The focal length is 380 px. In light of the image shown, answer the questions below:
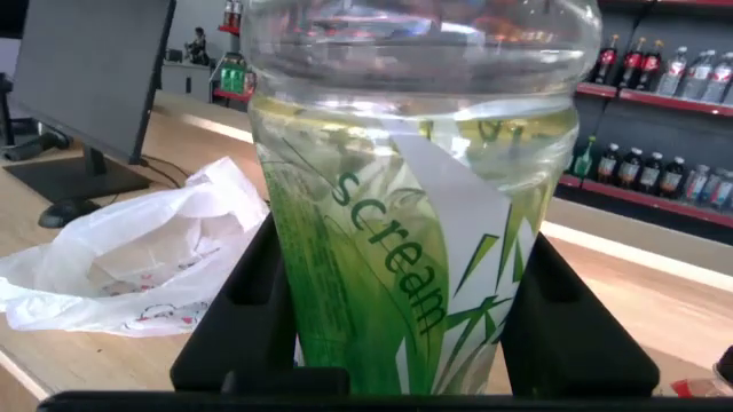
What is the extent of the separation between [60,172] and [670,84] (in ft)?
7.007

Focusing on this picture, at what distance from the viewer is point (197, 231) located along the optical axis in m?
0.605

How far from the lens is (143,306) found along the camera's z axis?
364mm

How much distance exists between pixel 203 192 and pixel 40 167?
1.457 ft

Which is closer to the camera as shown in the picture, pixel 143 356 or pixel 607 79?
pixel 143 356

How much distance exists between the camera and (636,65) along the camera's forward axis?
162.8cm

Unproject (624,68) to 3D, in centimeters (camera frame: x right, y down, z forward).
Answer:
(114.9, -62.1, 165.9)

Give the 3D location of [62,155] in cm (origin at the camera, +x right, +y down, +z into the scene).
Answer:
(-69.7, -12.0, 85.3)

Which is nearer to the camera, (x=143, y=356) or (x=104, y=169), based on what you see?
(x=143, y=356)

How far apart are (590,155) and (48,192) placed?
6.688 ft

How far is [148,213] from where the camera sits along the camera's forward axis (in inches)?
21.68

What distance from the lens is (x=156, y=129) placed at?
92.2 centimetres

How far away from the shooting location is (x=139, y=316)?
0.361m

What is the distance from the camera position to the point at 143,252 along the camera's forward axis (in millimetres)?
534

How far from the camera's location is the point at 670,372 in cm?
48.6

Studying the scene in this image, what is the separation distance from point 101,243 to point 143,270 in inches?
2.58

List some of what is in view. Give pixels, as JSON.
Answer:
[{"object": "bottle", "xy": [414, 218]}]
